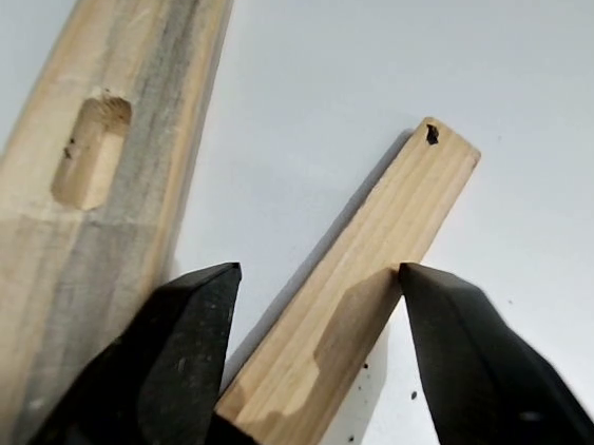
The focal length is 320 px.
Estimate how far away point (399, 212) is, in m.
0.116
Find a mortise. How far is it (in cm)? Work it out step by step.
Pixel: (92, 151)
Endpoints: (68, 143), (119, 160)
Apparent span = sqrt((119 - 68)**2 + (160 - 143)**2) = 54 px
Physical span ~ 1.6 cm
Depth = focal length * physical span / apparent span = 320 * 1.6 / 54 = 9.5 cm
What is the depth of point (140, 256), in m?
0.093
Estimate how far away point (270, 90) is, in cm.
13.8
